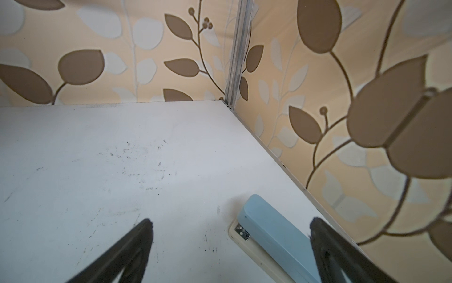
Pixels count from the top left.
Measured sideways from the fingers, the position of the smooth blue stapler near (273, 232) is 48 millimeters right.
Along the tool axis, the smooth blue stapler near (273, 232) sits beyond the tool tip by 52 millimeters.
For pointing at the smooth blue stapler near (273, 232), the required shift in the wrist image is down.
